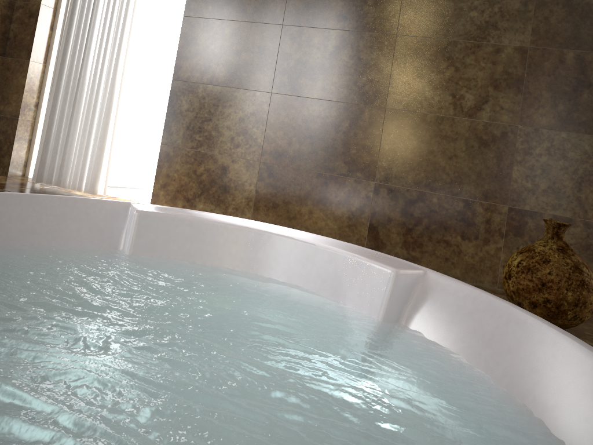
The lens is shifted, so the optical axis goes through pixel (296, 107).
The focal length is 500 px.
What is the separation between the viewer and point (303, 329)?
1149 millimetres

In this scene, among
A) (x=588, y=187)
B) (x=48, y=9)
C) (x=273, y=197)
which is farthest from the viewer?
(x=48, y=9)

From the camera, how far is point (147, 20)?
3.57 meters

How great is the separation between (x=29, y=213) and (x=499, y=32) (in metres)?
2.00

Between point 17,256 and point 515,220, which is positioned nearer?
point 17,256

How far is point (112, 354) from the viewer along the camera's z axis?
86 centimetres

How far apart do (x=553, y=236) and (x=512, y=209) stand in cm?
90

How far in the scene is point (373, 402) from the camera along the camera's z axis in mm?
853

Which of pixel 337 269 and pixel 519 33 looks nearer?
pixel 337 269

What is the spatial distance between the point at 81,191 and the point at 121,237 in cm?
139

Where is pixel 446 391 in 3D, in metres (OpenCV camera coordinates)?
(0.28, 0.54, 0.94)

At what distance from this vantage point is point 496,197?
221 centimetres

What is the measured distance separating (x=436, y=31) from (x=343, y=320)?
153 cm

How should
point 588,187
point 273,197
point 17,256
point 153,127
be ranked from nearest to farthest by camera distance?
point 17,256
point 588,187
point 273,197
point 153,127

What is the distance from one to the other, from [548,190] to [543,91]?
0.43m

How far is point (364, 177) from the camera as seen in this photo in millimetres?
2385

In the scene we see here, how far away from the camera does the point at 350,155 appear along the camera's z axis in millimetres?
2414

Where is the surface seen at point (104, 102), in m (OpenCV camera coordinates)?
(-1.08, -0.03, 2.81)

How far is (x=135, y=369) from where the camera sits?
0.82 meters

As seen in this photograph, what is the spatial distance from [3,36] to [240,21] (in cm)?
157

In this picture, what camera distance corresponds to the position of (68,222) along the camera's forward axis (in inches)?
60.4

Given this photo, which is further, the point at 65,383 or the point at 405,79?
the point at 405,79

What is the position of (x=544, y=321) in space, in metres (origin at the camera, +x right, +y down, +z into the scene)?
(0.52, 0.45, 1.04)
